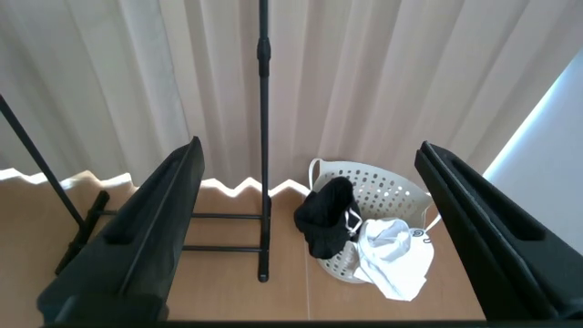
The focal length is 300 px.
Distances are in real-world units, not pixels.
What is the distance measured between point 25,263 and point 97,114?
64.0cm

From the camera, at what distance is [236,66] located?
3.452 feet

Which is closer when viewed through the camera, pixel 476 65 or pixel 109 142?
pixel 476 65

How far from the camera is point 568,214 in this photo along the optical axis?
992 mm

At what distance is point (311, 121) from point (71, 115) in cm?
94.3

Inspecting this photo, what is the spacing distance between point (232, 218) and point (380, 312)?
0.718 metres

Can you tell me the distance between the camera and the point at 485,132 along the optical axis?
4.068 ft

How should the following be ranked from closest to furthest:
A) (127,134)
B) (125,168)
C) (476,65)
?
1. (476,65)
2. (127,134)
3. (125,168)

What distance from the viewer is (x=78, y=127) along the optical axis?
47.00 inches

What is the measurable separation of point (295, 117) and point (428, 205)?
602mm

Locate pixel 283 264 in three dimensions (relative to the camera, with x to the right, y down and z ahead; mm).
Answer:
(-28, 414, 1213)

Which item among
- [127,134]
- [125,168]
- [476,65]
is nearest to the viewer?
[476,65]

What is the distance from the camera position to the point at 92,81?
1.102 m

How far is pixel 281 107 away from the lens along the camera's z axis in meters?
1.138

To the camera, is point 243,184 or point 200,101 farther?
point 243,184

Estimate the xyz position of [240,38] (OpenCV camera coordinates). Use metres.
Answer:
(-0.166, -0.416, 0.992)

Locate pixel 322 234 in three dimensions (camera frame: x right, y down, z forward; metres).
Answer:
(0.093, 0.211, 0.881)

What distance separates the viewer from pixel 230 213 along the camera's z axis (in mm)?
1364

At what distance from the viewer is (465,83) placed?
1071 millimetres

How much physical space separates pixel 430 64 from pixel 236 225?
99.9 centimetres

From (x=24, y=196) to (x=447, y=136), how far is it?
1922 millimetres

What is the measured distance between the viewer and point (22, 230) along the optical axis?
1242mm

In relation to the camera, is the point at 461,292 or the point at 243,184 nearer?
the point at 461,292
